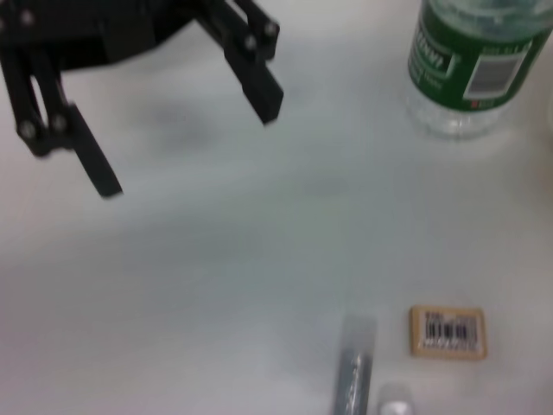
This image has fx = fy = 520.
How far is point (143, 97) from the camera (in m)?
0.314
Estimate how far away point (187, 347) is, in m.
0.241
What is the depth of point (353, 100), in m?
0.303
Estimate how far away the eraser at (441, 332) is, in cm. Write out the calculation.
Real size: about 3.2 cm
Endpoints: (410, 331), (486, 334)
Size in the image = sqrt((486 - 410)^2 + (334 - 331)^2) = 76 px
Distance from the camera = focal length * real size / size in the image = 520 * 3.2 / 76 = 21.9 cm
